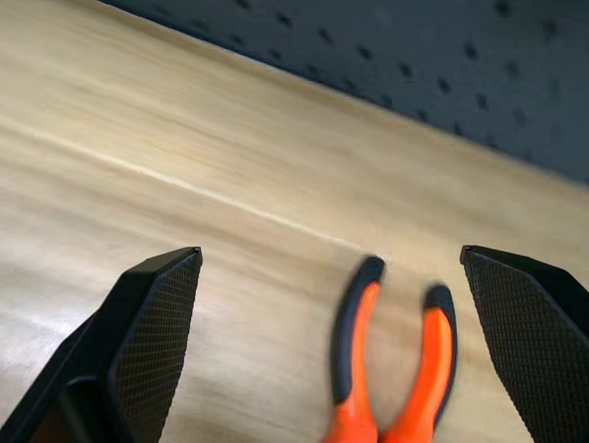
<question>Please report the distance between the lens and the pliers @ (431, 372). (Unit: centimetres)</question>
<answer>17.5 centimetres.</answer>
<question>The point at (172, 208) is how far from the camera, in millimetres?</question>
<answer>189 millimetres.</answer>
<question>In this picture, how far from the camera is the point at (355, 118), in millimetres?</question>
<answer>241 millimetres.</answer>
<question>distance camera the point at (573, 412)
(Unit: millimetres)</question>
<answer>63 millimetres.</answer>
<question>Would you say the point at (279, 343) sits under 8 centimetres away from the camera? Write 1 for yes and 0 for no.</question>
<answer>0</answer>
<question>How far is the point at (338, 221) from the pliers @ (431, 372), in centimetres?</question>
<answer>8.5 centimetres.</answer>
